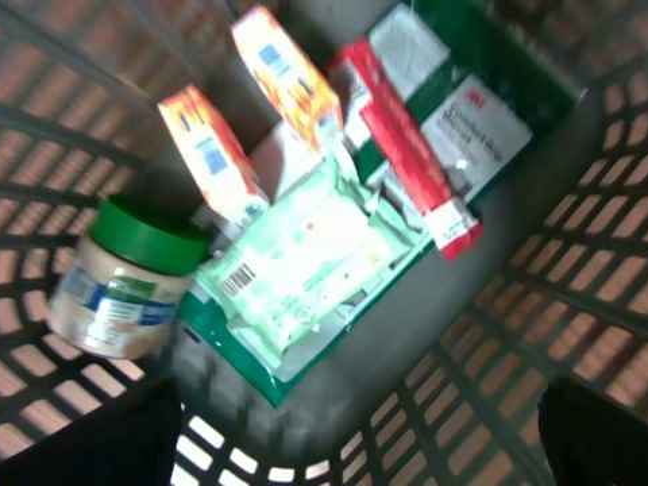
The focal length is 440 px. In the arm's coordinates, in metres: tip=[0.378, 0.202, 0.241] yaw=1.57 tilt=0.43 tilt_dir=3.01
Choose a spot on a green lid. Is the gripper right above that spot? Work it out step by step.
Green lid: at (145, 235)
Spot straight below the gripper: (338, 285)
Error right in the image: about -0.107 m
Error up in the image: about 0.032 m
Image right, in the arm's axes = (cos(yaw), sin(yaw)) = (cos(1.57), sin(1.57)) = (0.001, 1.000)
Image up, in the arm's axes = (-sin(yaw), cos(yaw)) = (-1.000, 0.001)
Move = error right * image right + error up * image up = -0.107 * (0.001, 1.000) + 0.032 * (-1.000, 0.001) = (-0.032, -0.107) m
Goal = tip + move = (0.378, 0.202) + (-0.032, -0.107) = (0.346, 0.095) m
Distance to move = sqrt((-0.032)^2 + (-0.107)^2) = 0.112 m
Lined up (within 0.02 m)? 0.112 >= 0.02, so no
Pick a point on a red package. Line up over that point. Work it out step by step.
Red package: at (454, 227)
Spot straight below the gripper: (338, 285)
Error right in the image: about 0.078 m
Error up in the image: about 0.039 m
Image right, in the arm's axes = (cos(yaw), sin(yaw)) = (cos(1.57), sin(1.57)) = (0.001, 1.000)
Image up, in the arm's axes = (-sin(yaw), cos(yaw)) = (-1.000, 0.001)
Move = error right * image right + error up * image up = 0.078 * (0.001, 1.000) + 0.039 * (-1.000, 0.001) = (-0.039, 0.078) m
Goal = tip + move = (0.378, 0.202) + (-0.039, 0.078) = (0.339, 0.280) m
Distance to move = sqrt((-0.039)^2 + 0.078^2) = 0.087 m
Lined up already (within 0.02 m)? 0.087 >= 0.02, so no
